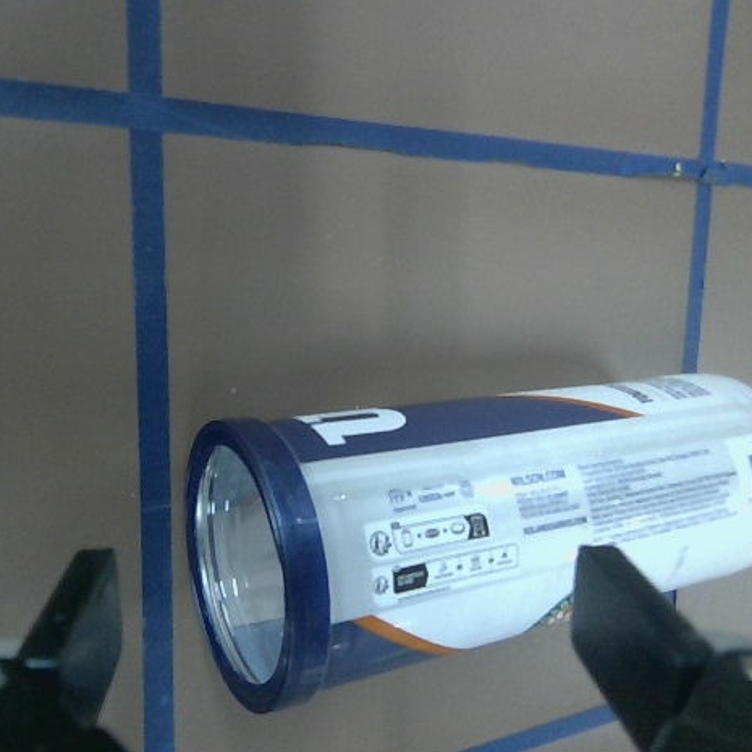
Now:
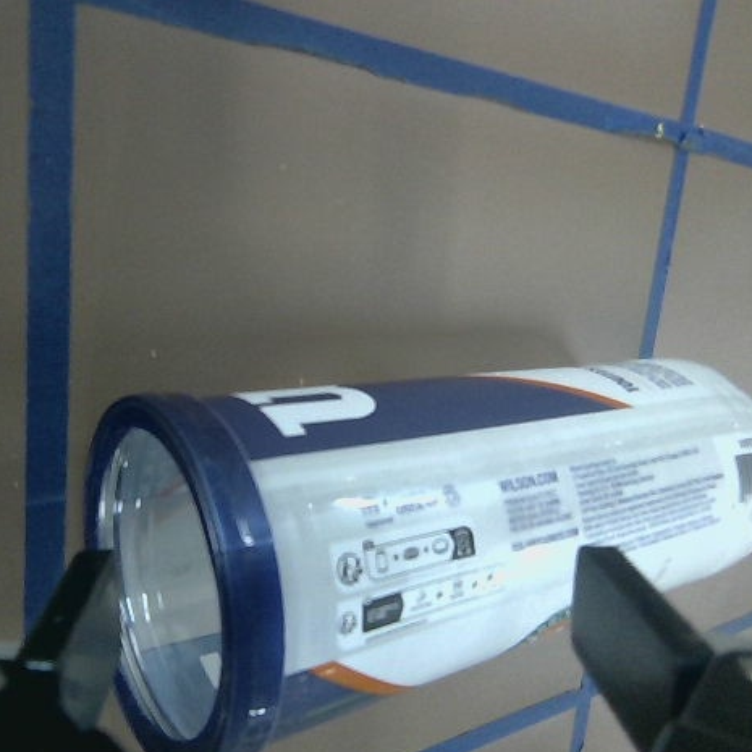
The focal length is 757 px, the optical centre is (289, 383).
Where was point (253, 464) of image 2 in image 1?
[302, 466]
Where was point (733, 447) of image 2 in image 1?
[746, 447]
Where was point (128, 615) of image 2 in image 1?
[221, 593]
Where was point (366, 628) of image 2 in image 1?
[397, 590]
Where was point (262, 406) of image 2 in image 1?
[313, 424]
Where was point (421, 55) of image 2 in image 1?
[442, 134]
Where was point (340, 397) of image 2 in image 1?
[377, 415]
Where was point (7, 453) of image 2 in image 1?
[125, 472]
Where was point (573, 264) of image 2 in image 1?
[603, 294]
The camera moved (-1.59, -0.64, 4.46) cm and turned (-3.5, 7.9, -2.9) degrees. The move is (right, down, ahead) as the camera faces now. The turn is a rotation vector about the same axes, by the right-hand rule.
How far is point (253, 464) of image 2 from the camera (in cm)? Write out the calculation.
Match in image 1: (302, 466)
Lens distortion: small
Corrected for the turn = (302, 466) rotated by (3.5, -7.9, 2.9) degrees = (194, 418)
Shift in x = 194 - 253 = -59 px
Pixels from centre = 194 - 289 = -95 px
Depth = (focal length * move right - pixels from centre * move ahead) / shift = (757 * (-1.59) - (-95) * 4.46) / (-59) = (-1203.63 - (-423.7)) / (-59) = -779.93 / (-59) = 13.2 cm
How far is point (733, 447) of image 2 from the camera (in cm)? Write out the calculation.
Match in image 1: (746, 447)
Lens distortion: small
Corrected for the turn = (746, 447) rotated by (3.5, -7.9, 2.9) degrees = (610, 417)
Shift in x = 610 - 733 = -123 px
Pixels from centre = 610 - 289 = 321 px
Depth = (focal length * move right - pixels from centre * move ahead) / shift = (757 * (-1.59) - 321 * 4.46) / (-123) = (-1203.63 - 1431.66) / (-123) = -2635.29 / (-123) = 21.4 cm
